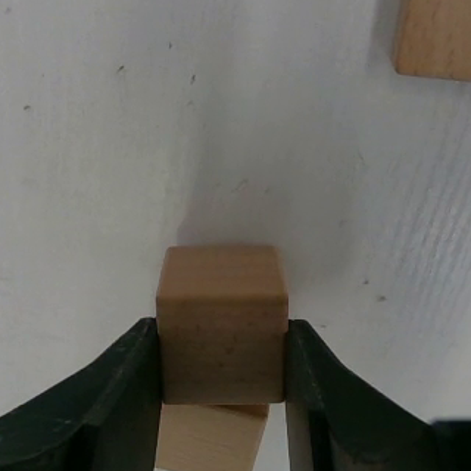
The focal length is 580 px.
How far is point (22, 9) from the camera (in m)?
0.136
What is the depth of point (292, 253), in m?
0.158
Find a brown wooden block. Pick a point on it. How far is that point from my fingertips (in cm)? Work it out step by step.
Where the fingertips would meet: at (219, 363), depth ≈ 14.8 cm
Brown wooden block: at (222, 293), depth ≈ 13.1 cm
Ahead = object depth − fingertip depth = 13.1 − 14.8 = -1.7 cm
Right of the fingertips ≈ 0.2 cm
Down from the fingertips ≈ -1.9 cm
Straight-line distance = √(ahead² + right² + down²) = √((-1.7)² + 0.2² + (-1.9)²) = 2.6 cm
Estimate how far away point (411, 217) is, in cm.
14.8
